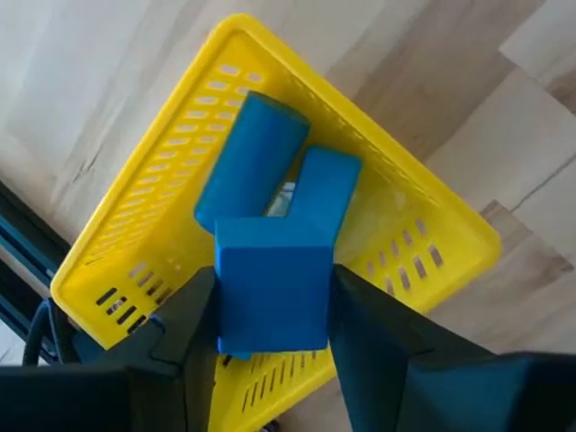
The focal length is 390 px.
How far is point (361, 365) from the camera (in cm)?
7.7
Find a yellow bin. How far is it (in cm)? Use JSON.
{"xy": [418, 244], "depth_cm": 15.4}
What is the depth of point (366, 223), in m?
0.18
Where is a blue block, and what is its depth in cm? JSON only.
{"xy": [274, 251], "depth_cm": 9.3}
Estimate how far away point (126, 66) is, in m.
0.20
